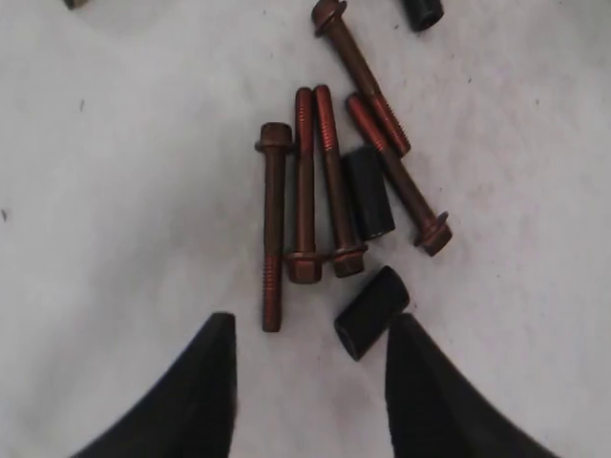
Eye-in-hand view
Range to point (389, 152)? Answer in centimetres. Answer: 22.1 cm
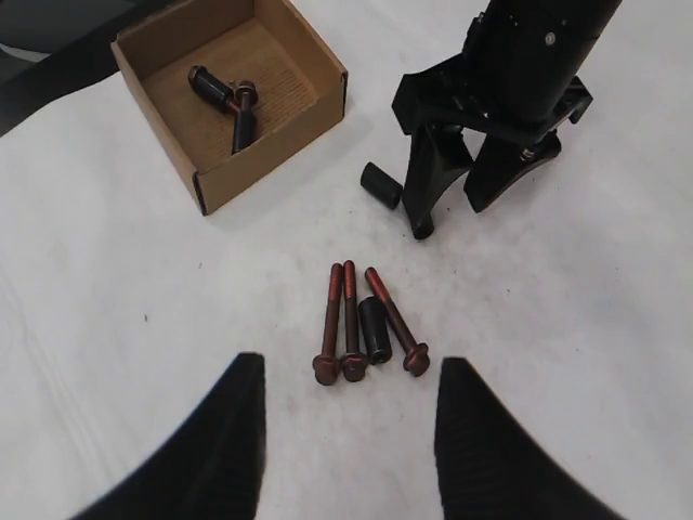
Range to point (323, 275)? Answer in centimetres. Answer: 38.4 cm
